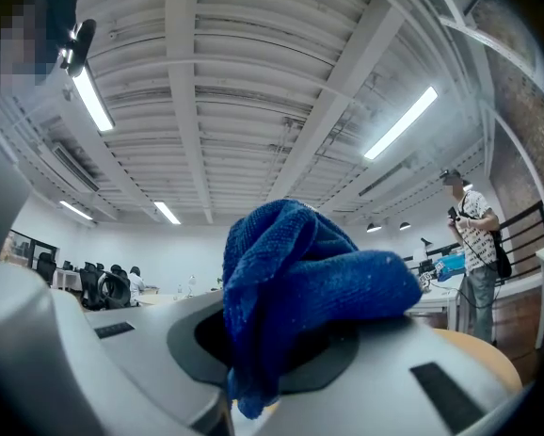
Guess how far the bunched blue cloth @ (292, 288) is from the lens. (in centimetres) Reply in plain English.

In this image, the depth of the bunched blue cloth @ (292, 288) is roughly 6.9 centimetres.

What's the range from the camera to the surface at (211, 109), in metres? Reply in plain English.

The z-distance from the camera to the surface at (211, 109) is 1.347 metres.

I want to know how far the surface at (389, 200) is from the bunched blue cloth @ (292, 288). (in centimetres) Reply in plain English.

The surface at (389, 200) and the bunched blue cloth @ (292, 288) sit about 440.2 centimetres from each other.

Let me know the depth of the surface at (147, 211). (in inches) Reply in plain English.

From where the picture was taken, the surface at (147, 211) is about 115.8 inches away.

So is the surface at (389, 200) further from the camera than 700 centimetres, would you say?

no

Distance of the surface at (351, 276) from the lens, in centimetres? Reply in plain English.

From the lens, the surface at (351, 276) is about 6.6 centimetres away.

